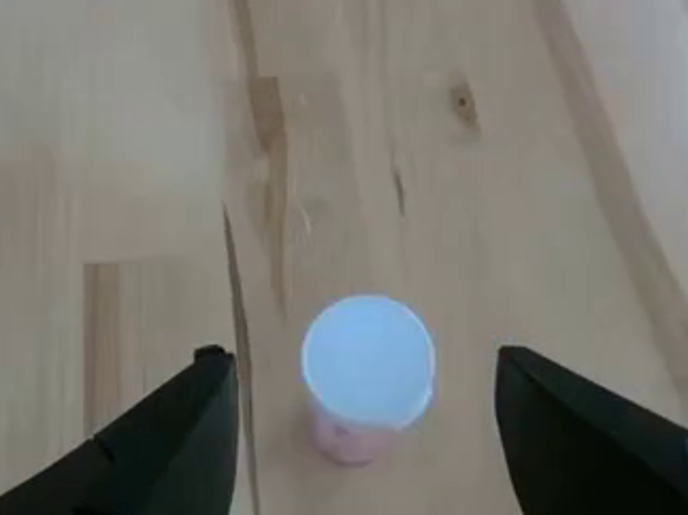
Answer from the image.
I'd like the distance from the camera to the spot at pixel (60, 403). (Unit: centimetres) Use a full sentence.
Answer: The range from the camera to the spot at pixel (60, 403) is 18.8 cm.
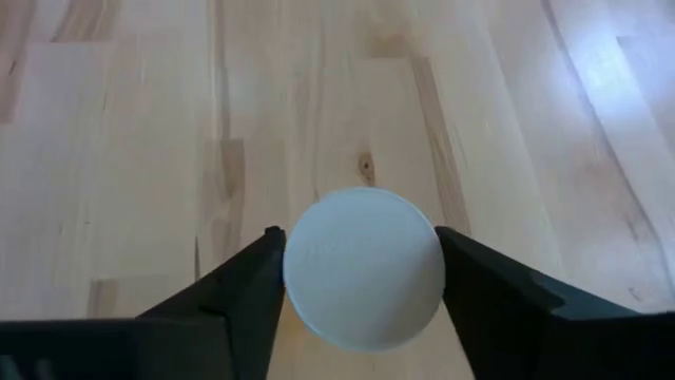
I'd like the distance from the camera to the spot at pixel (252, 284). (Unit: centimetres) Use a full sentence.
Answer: The range from the camera to the spot at pixel (252, 284) is 7.3 cm.
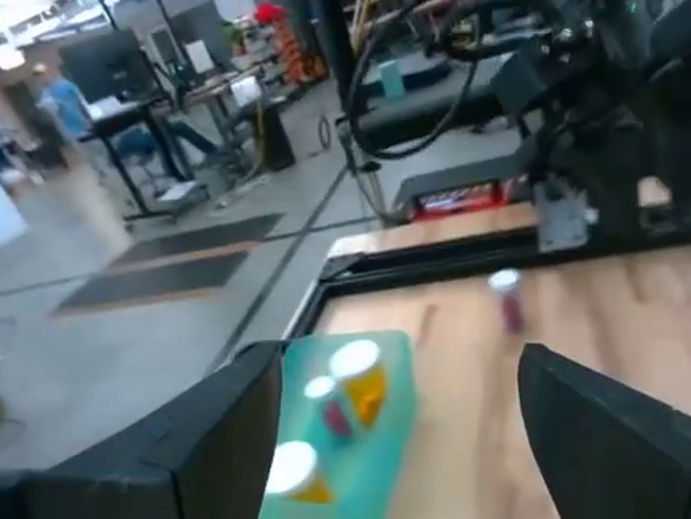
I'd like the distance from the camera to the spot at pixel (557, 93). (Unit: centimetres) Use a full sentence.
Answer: The range from the camera to the spot at pixel (557, 93) is 32.4 cm.
